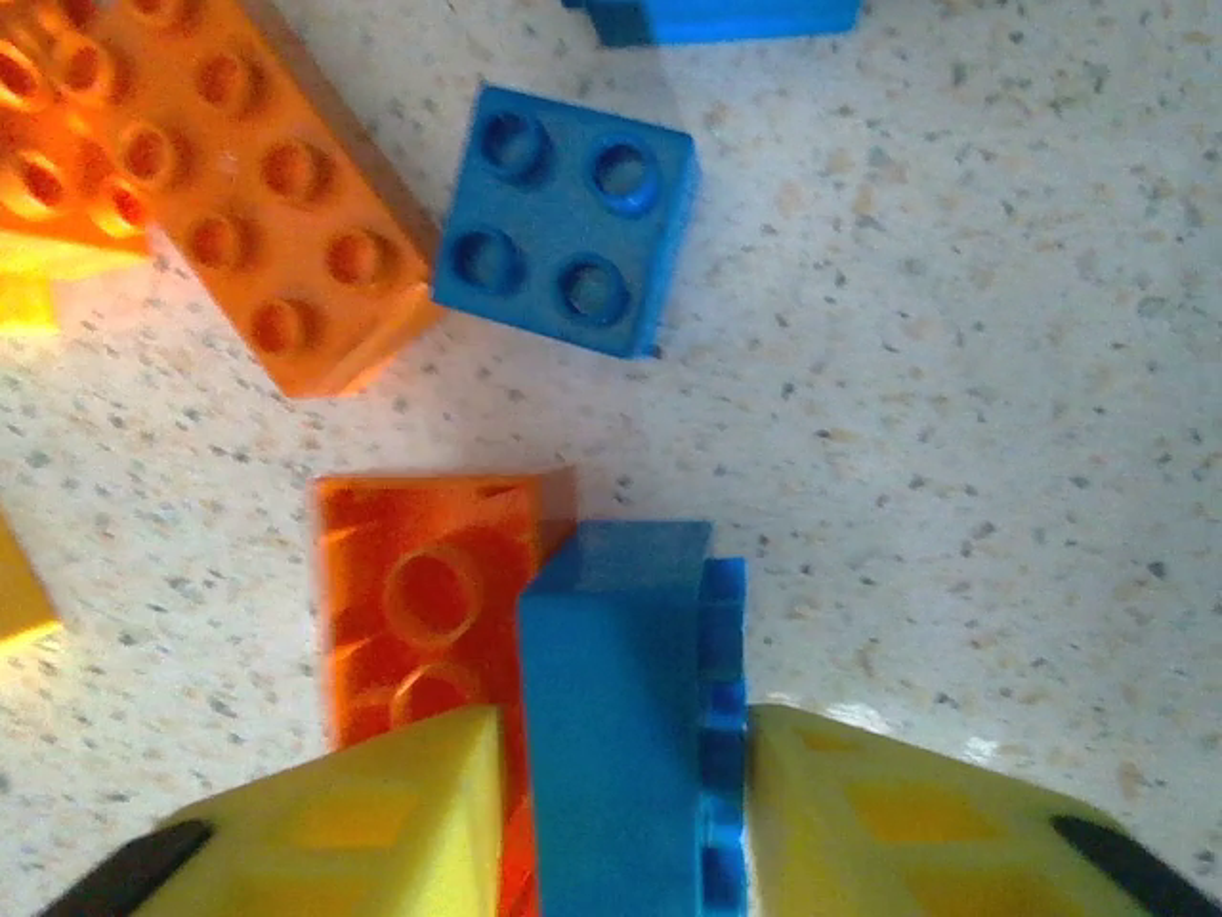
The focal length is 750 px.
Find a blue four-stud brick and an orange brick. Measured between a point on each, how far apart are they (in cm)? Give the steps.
Blue four-stud brick: at (568, 218), depth: about 10.3 cm
Orange brick: at (430, 602), depth: about 10.5 cm
Gap across the image: about 5.7 cm
Depth gap = 10.5 - 10.3 = 0.2 cm
Total distance = sqrt(gap across the image^2 + depth gap^2) = sqrt(5.7^2 + 0.2^2) = 5.7 cm
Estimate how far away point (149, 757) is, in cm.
15.2
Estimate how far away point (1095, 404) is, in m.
0.112
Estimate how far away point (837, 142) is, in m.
0.114
